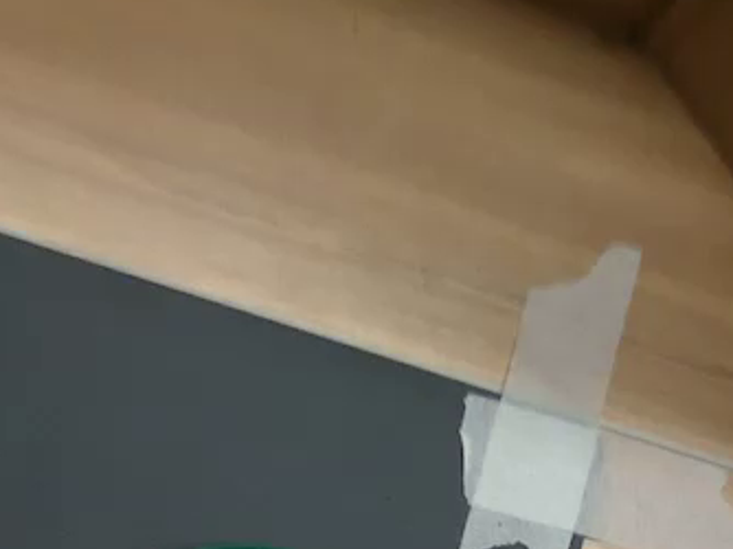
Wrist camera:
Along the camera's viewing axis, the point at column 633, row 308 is 39.9 centimetres out.
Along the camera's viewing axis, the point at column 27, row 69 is 38.7 centimetres out.
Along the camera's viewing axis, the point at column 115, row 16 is 39.4 centimetres out.
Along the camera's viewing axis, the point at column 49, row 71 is 38.8 centimetres out.
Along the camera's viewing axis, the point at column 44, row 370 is 36.8 centimetres out.
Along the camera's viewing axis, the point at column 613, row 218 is 40.4 centimetres out.
